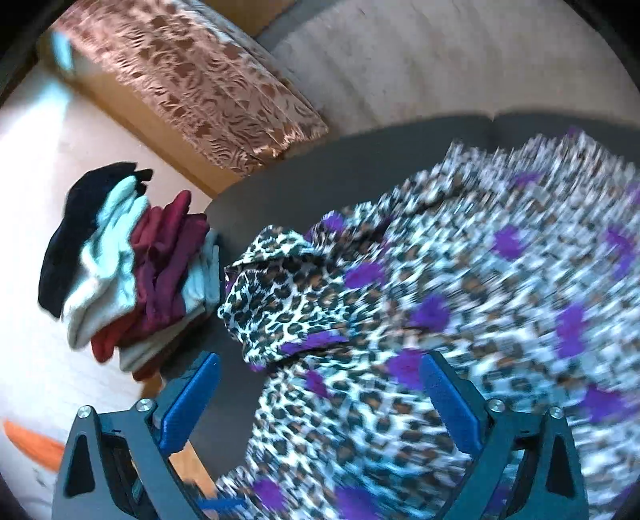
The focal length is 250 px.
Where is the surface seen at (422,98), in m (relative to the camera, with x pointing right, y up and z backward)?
(0.201, 0.335, -0.374)

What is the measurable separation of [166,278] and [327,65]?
51.0cm

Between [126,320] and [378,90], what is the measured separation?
598 mm

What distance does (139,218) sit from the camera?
0.906ft

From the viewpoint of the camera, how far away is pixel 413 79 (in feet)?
1.130

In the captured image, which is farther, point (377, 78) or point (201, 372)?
point (377, 78)

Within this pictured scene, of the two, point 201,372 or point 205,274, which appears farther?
point 205,274

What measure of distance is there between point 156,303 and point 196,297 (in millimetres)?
60

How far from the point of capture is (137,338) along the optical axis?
0.882 ft

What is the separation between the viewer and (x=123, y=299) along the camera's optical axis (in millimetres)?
227

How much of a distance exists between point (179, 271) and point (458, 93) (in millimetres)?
556

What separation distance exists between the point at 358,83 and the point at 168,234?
46.8 centimetres

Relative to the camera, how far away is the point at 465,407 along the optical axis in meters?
0.062

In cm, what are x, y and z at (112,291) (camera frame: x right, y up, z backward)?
(-25.4, -2.9, -21.9)

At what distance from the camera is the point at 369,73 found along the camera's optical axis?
1.235ft

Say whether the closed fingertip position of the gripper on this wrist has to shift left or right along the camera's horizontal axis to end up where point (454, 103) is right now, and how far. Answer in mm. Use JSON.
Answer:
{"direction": "right", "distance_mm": 254}

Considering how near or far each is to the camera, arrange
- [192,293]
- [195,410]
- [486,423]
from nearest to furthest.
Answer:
[486,423]
[195,410]
[192,293]

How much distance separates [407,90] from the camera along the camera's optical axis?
375 millimetres

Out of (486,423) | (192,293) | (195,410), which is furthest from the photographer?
(192,293)

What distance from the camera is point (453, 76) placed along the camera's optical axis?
0.293 meters

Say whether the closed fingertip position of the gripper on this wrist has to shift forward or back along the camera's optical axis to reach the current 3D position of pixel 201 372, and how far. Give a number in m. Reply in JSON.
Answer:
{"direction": "back", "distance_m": 0.041}

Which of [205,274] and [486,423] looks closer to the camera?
[486,423]

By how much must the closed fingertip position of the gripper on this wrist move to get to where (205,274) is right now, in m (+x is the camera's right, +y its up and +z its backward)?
(-0.183, 0.025, -0.229)

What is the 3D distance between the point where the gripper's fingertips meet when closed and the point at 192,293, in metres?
0.252

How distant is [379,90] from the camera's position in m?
0.408

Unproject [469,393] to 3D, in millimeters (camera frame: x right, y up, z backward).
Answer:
(53, -45, -68)

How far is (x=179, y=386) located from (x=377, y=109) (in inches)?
22.76
